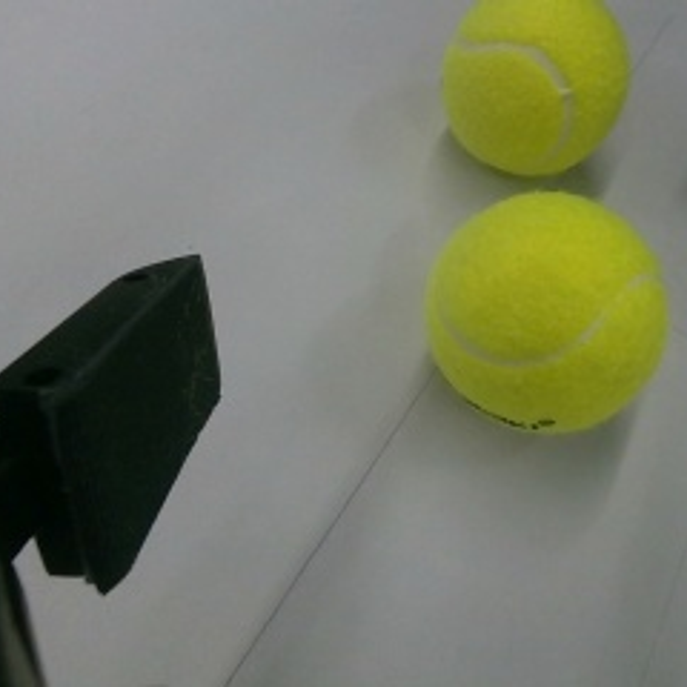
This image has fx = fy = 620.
camera depth of the tennis ball at (545,301)	15 centimeters.
gripper opening for the tennis ball at (545,301)	6 centimeters.
